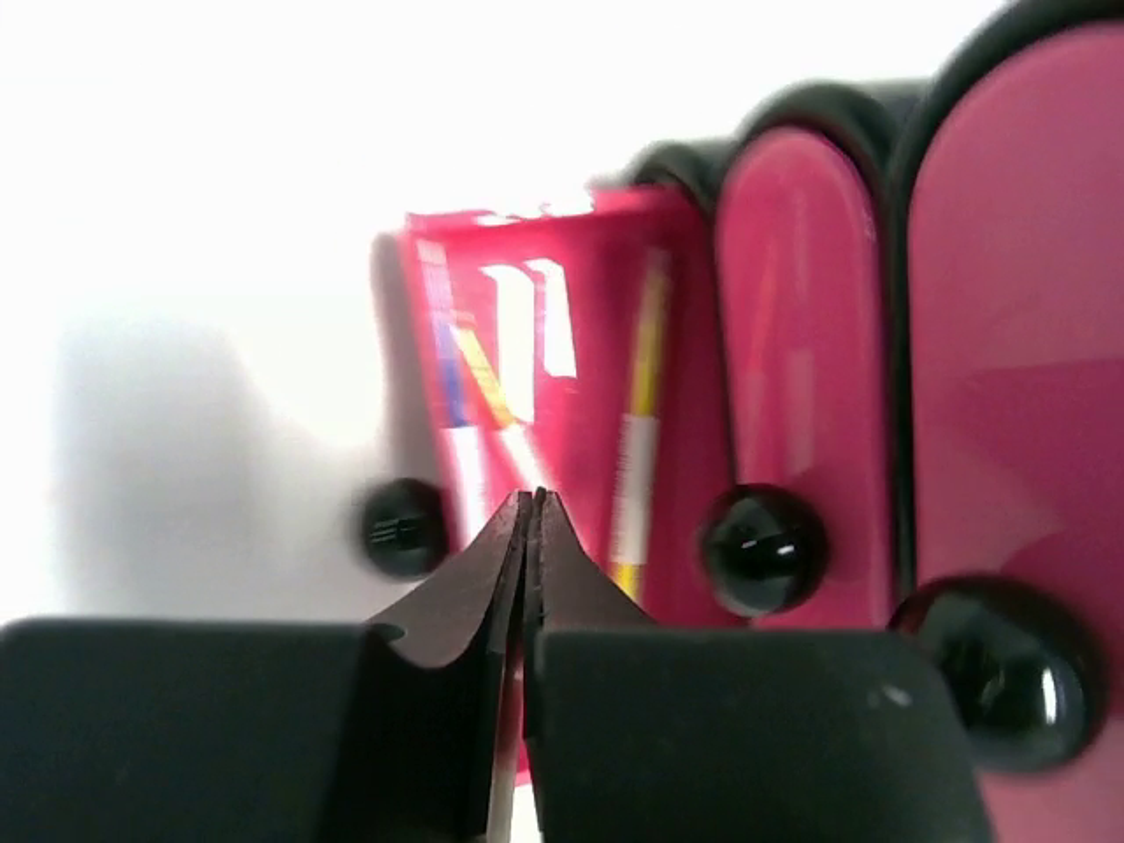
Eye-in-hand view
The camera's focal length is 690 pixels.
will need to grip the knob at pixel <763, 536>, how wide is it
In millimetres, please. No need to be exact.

27 mm

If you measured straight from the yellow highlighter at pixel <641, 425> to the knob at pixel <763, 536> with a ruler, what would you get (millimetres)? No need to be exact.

74 mm

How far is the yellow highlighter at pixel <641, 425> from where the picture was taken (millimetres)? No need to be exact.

219 mm

